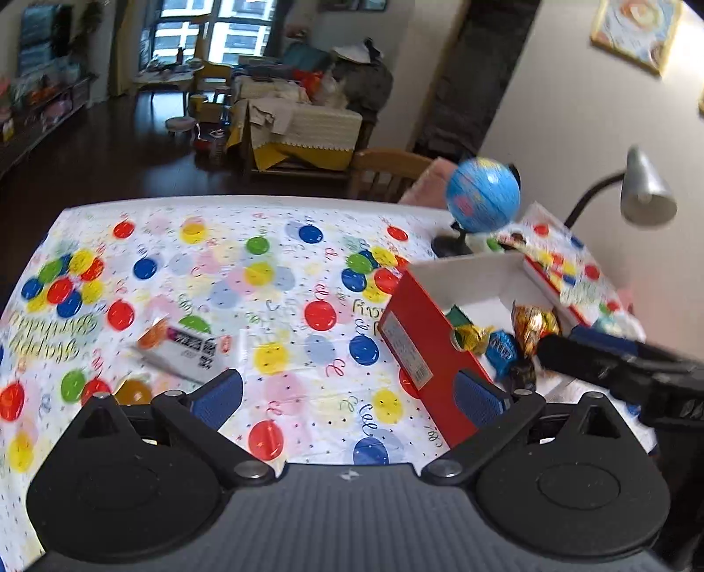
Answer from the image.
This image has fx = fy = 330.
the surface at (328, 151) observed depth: 194.6 cm
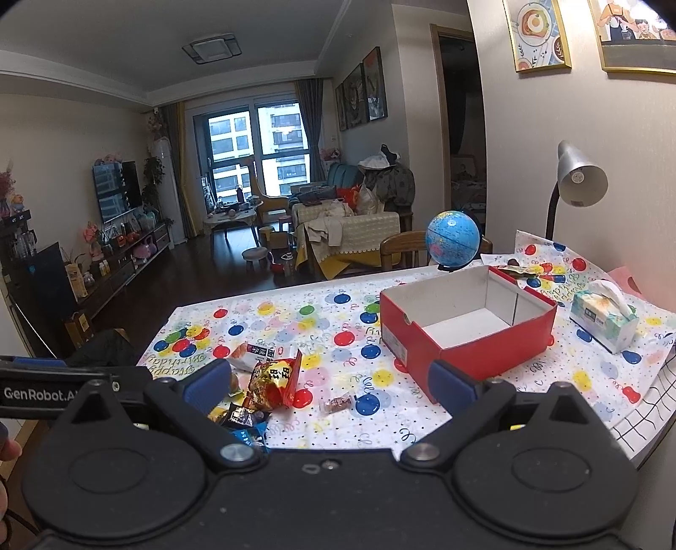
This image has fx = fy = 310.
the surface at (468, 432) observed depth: 6.3 cm
